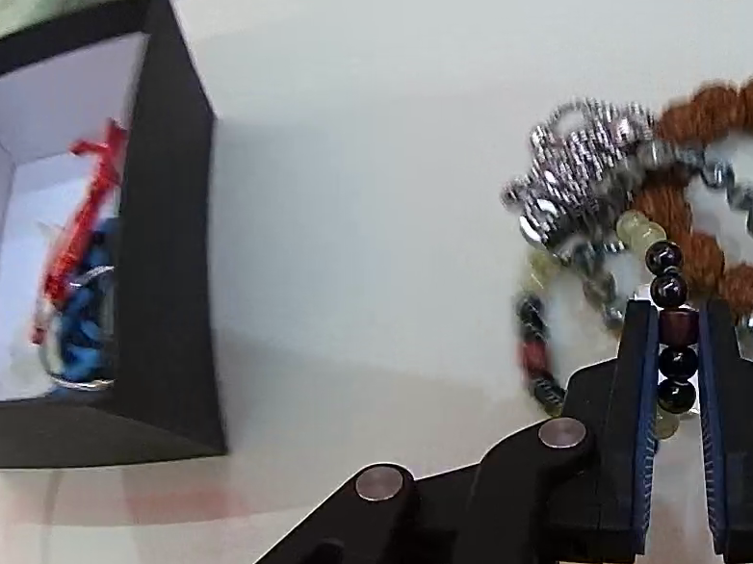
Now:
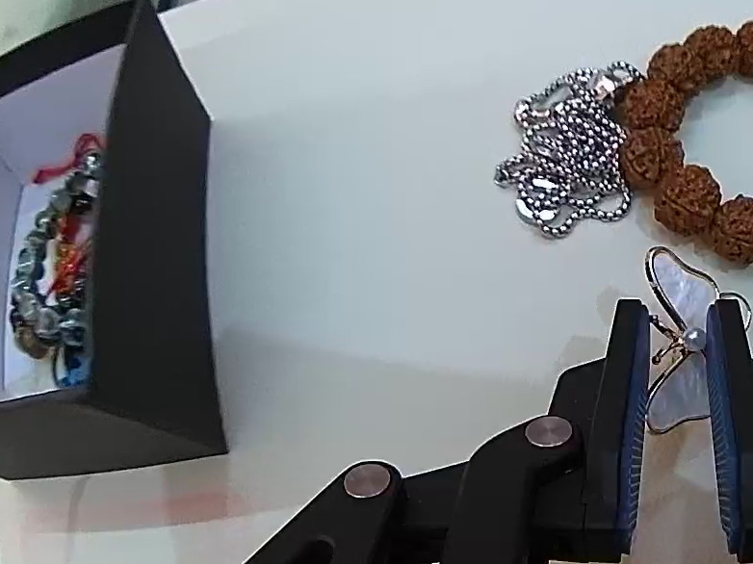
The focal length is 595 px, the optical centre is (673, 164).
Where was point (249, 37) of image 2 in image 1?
[256, 35]
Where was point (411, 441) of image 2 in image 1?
[412, 452]
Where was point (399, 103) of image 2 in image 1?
[406, 117]
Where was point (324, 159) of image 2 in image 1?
[330, 167]
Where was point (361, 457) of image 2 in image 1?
[372, 461]
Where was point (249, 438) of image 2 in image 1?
[251, 440]
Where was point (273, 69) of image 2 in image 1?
[280, 71]
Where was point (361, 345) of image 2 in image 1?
[365, 354]
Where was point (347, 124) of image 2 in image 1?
[354, 134]
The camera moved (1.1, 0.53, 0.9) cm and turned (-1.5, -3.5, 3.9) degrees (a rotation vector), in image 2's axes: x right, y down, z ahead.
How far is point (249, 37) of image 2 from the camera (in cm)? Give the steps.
Same point in image 1: (256, 35)
Lens distortion: too large to triangulate
Estimated depth ≈ 18.1 cm
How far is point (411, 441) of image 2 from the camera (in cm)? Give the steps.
Same point in image 1: (412, 452)
Lens distortion: too large to triangulate
Estimated depth ≈ 12.3 cm
